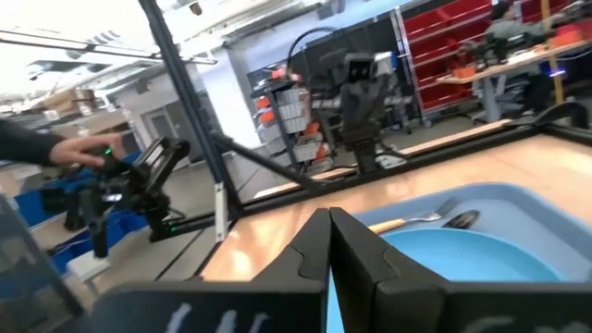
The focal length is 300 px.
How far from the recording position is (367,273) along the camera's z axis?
6.2cm

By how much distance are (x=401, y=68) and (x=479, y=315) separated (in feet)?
15.49

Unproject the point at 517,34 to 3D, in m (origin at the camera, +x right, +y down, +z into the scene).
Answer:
(1.716, -1.040, 2.314)

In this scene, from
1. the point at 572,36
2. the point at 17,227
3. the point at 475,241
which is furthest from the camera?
the point at 572,36

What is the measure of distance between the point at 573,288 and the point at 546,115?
773 millimetres

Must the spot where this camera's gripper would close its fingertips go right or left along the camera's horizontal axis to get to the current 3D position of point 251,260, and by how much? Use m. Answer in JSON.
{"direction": "left", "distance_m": 0.095}

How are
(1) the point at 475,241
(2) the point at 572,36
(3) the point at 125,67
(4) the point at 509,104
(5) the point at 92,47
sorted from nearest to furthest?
(1) the point at 475,241 → (2) the point at 572,36 → (4) the point at 509,104 → (5) the point at 92,47 → (3) the point at 125,67

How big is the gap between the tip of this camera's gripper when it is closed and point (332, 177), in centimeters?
68.1

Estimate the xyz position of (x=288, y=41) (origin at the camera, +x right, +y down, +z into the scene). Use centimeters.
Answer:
(-15.1, -207.2, 488.2)

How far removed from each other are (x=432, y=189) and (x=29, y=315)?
1558mm

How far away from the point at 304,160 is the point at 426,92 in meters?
2.44

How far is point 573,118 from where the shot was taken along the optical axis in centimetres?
60.2

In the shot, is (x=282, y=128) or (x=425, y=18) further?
(x=425, y=18)

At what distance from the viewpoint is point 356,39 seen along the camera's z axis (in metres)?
4.45

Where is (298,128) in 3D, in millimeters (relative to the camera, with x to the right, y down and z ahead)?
(9, -364, 2736)

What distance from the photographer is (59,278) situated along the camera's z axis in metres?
1.27

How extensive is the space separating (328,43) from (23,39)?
3748 millimetres

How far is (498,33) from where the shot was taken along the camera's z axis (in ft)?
7.58

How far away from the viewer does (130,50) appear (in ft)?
14.12

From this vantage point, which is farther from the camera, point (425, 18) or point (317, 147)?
point (425, 18)

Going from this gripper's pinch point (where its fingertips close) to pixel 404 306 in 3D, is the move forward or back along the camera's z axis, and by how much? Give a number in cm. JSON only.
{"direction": "back", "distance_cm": 6.3}

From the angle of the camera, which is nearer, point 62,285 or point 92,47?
point 62,285

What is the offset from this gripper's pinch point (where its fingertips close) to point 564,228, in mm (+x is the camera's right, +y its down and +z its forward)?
(296, 51, 232)

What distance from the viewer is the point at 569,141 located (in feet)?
1.83

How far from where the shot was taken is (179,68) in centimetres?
69.3

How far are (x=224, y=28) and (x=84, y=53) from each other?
2053 mm

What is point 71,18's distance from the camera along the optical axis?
3423 millimetres
